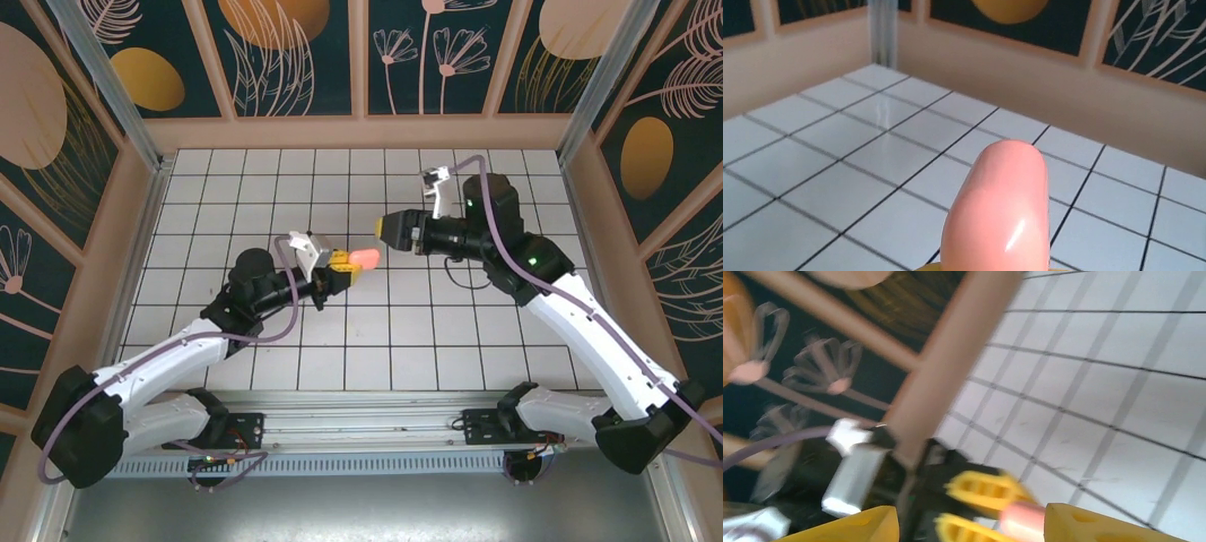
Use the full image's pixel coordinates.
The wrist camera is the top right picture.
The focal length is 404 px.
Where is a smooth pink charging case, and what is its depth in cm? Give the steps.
Location: (995, 245)
Edge pixels: (941, 262), (1048, 262)
Apparent span = 1048 − 941 = 107 px
Actual span ≈ 2.0 cm
Depth = focal length × actual span ÷ apparent span = 404 × 2.0 ÷ 107 = 7.6 cm
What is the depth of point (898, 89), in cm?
75.2
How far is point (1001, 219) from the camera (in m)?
0.075
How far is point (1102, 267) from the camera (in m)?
0.441
